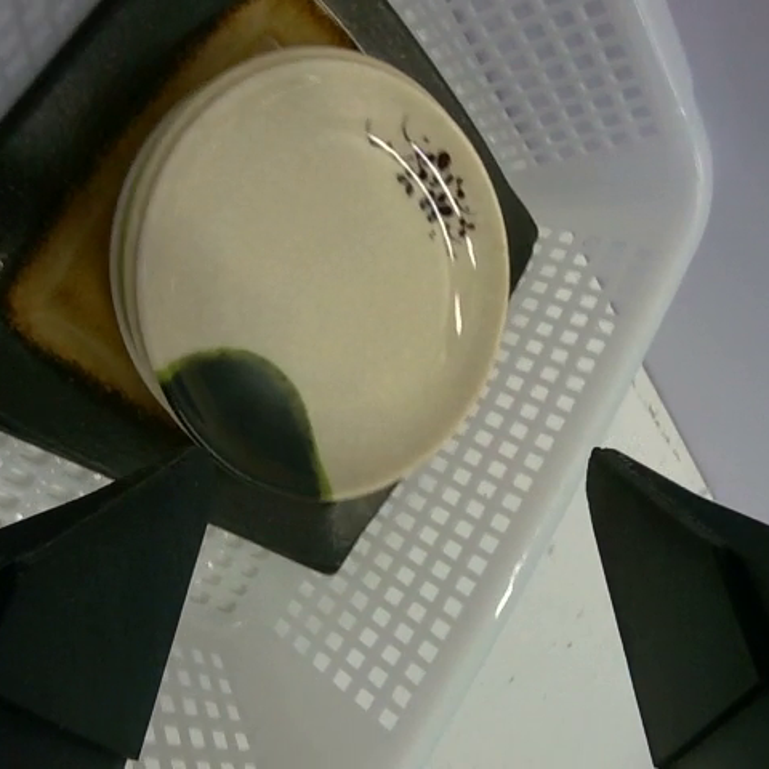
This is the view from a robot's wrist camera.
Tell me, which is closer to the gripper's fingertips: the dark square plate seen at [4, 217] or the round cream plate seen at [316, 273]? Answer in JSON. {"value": "round cream plate"}
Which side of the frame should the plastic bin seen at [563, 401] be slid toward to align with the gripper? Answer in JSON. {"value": "left"}
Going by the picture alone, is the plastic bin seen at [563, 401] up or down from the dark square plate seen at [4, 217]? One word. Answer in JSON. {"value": "down"}
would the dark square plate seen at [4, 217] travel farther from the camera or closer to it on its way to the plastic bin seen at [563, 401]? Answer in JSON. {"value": "farther"}
